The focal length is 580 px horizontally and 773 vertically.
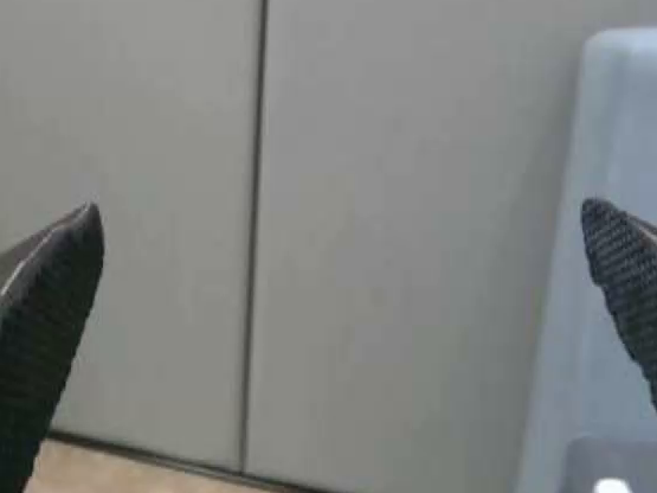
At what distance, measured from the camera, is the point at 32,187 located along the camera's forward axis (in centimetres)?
80.7

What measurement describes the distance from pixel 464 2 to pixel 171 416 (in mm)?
608

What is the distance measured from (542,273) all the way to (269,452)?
436 millimetres

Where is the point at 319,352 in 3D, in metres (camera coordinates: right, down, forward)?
(-0.015, 0.112, 0.823)

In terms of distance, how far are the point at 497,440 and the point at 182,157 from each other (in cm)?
52.9

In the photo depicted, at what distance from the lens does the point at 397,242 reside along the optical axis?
0.771 meters

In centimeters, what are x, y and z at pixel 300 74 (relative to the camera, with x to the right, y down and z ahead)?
(-3.7, -16.6, 73.1)

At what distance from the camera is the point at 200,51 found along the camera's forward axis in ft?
2.420

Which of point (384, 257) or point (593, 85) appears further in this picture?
point (384, 257)

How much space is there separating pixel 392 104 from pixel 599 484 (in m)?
0.397

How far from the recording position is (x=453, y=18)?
27.36 inches

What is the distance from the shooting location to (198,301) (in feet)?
2.706

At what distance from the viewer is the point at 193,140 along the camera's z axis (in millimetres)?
767

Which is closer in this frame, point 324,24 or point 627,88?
point 627,88

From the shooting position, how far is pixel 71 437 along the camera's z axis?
903 millimetres

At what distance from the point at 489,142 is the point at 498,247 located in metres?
0.104

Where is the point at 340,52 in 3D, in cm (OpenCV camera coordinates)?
(1.4, -18.3, 71.9)

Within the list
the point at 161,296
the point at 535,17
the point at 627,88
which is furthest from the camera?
the point at 161,296

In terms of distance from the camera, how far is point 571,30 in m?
0.686

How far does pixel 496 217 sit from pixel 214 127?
1.242 ft

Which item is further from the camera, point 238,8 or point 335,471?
point 335,471

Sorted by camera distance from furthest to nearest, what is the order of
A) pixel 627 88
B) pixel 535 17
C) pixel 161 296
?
pixel 161 296 > pixel 535 17 > pixel 627 88

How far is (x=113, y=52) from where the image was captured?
2.456 feet
